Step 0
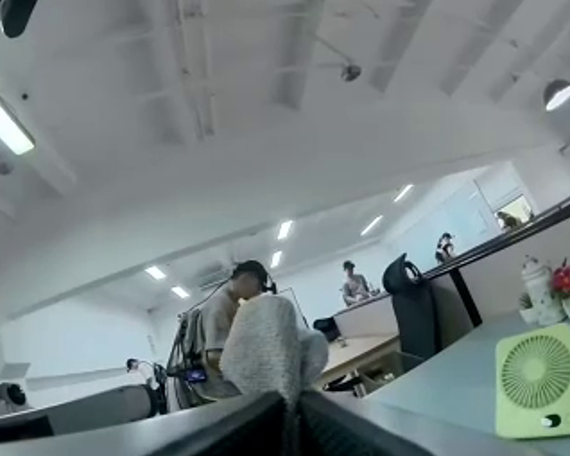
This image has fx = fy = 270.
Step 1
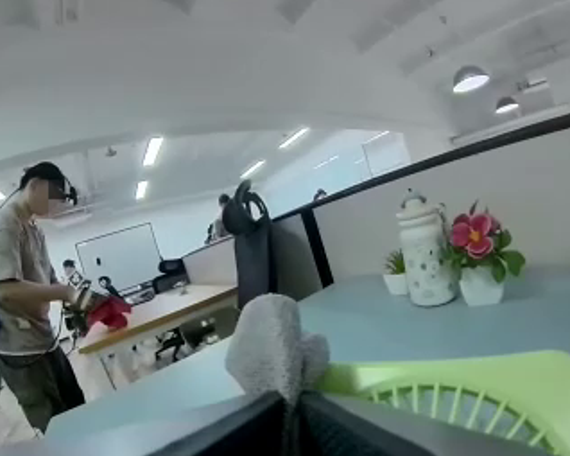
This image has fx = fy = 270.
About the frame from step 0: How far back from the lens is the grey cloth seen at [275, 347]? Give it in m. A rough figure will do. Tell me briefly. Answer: Roughly 0.1m.
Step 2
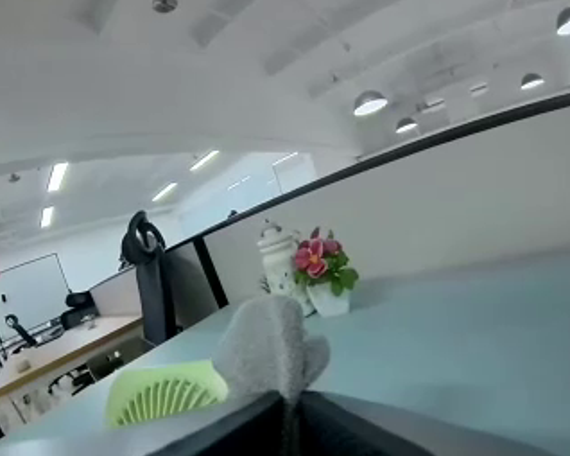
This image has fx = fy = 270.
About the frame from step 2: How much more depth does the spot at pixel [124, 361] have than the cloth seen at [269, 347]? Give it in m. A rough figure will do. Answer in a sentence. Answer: The gap is 0.9m.
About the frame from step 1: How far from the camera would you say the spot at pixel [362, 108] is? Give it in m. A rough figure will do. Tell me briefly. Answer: About 3.8m from the camera.
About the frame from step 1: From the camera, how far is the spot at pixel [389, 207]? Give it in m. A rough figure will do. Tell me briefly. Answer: Looks like 0.6m.
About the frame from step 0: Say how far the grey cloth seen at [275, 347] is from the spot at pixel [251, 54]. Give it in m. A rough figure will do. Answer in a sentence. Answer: That's roughly 3.0m.
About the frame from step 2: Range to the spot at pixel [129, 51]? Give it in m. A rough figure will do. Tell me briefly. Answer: Roughly 2.5m from the viewpoint.
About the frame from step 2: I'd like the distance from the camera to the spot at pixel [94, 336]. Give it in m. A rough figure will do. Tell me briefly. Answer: 1.1m from the camera.
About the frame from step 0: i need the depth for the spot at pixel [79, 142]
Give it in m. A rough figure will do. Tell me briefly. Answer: Somewhere near 2.3m.
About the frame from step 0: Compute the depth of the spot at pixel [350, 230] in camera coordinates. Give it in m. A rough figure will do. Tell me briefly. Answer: 5.5m from the camera.
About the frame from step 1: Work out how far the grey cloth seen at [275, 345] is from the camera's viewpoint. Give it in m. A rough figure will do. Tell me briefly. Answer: About 0.1m from the camera.
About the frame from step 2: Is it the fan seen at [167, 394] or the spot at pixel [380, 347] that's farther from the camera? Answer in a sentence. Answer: That's the spot at pixel [380, 347].
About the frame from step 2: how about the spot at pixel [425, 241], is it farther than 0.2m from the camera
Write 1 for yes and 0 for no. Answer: 1
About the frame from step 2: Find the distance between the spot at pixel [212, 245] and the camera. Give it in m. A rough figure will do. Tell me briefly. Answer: Looks like 0.9m.
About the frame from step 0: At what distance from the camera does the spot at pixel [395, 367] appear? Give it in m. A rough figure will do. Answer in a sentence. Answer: I'd say 1.3m.
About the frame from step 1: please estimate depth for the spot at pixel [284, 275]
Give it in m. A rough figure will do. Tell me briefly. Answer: Roughly 1.0m.
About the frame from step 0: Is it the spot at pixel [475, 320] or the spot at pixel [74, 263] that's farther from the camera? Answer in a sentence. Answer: The spot at pixel [74, 263], it's more distant.
